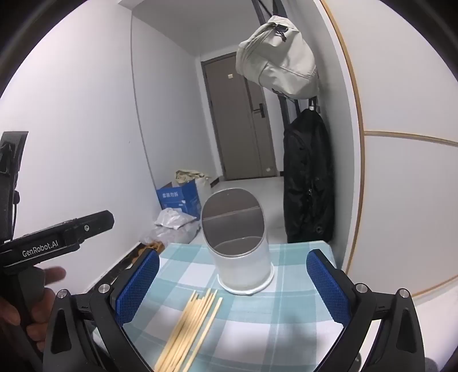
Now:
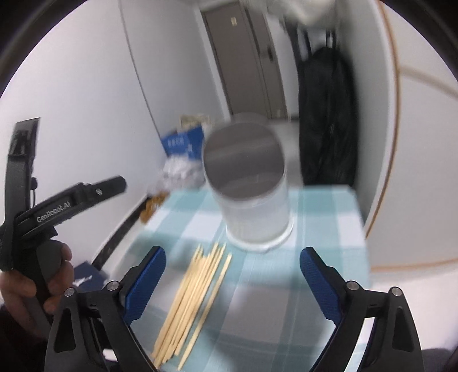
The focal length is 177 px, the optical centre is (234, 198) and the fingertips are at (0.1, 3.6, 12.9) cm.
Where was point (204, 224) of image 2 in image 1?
[199, 273]
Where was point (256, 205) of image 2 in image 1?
[243, 258]
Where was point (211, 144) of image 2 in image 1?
[207, 207]
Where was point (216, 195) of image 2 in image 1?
[212, 250]
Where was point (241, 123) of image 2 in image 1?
[232, 189]
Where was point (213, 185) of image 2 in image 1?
[209, 244]
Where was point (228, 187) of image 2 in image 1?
[221, 245]
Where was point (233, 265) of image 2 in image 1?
[223, 306]
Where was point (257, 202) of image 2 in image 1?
[243, 255]
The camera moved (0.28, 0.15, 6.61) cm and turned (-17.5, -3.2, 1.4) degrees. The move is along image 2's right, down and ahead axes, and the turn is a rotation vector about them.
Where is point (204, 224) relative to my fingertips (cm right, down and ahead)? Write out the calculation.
Same point in image 1: (199, 273)
Lens distortion: small
Without the rotation = (199, 273) rotated by (17.5, 3.2, -1.4) degrees = (213, 215)
Shift in x = 213 - 204 = 9 px, too small to triangulate
Depth by eye: about 33.8 cm
Right of the camera = (x - centre x) * depth / focal length = (204 - 234) * 33.8 / 177 = -5.7 cm
Down from the camera = (y - centre y) * depth / focal length = (224 - 198) * 33.8 / 177 = 5.0 cm
From the fingertips = (right, down, depth) - fingertips = (-5.7, 5.0, 33.8) - (0.1, 3.6, 12.9) = (-5.8, 1.4, 20.9) cm
Between the fingers? no
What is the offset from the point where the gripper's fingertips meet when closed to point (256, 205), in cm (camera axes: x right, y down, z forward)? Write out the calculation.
Same point in image 1: (243, 258)
Lens distortion: small
Without the rotation = (243, 258) rotated by (17.5, 3.2, -1.4) degrees = (253, 202)
Shift in x = 253 - 256 = -3 px, too small to triangulate
Depth by eye: about 20.3 cm
Right of the camera = (x - centre x) * depth / focal length = (256 - 234) * 20.3 / 177 = 2.5 cm
Down from the camera = (y - centre y) * depth / focal length = (205 - 198) * 20.3 / 177 = 0.8 cm
From the fingertips = (right, down, depth) - fingertips = (2.5, 0.8, 20.3) - (0.1, 3.6, 12.9) = (2.4, -2.8, 7.4) cm
Between the fingers? no
